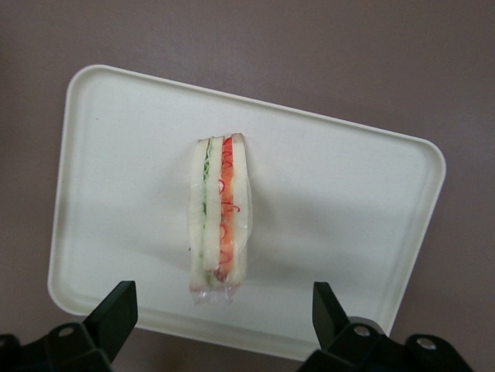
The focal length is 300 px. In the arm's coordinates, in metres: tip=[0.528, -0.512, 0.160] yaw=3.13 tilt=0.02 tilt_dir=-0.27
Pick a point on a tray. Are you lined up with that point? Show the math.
Tray: pixel (332, 208)
Spot straight below the gripper: (235, 238)
Gap right in the image ≈ 0.098 m
Gap up in the image ≈ 0.007 m
Image right, in the arm's axes = (cos(yaw), sin(yaw)) = (cos(3.13), sin(3.13)) = (-1.000, 0.012)
Image up, in the arm's axes = (-sin(yaw), cos(yaw)) = (-0.012, -1.000)
Move = gap right × image right + gap up × image up = 0.098 × (-1.000, 0.012) + 0.007 × (-0.012, -1.000) = (-0.098, -0.006) m
New position = tip + move = (0.528, -0.512) + (-0.098, -0.006) = (0.430, -0.518) m
Distance to move = √((-0.098)² + (-0.006)²) = 0.098 m
Lined up (within 0.02 m)? 0.098 ≥ 0.02, so no
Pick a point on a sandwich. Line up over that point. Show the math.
Sandwich: pixel (220, 218)
Spot straight below the gripper: (235, 238)
Gap right in the image ≈ -0.012 m
Gap up in the image ≈ 0.015 m
Image right, in the arm's axes = (cos(yaw), sin(yaw)) = (cos(3.13), sin(3.13)) = (-1.000, 0.012)
Image up, in the arm's axes = (-sin(yaw), cos(yaw)) = (-0.012, -1.000)
Move = gap right × image right + gap up × image up = -0.012 × (-1.000, 0.012) + 0.015 × (-0.012, -1.000) = (0.012, -0.015) m
New position = tip + move = (0.528, -0.512) + (0.012, -0.015) = (0.540, -0.527) m
Distance to move = √(0.012² + (-0.015)²) = 0.019 m
Lined up already (within 0.02 m)? 0.019 < 0.02, so yes
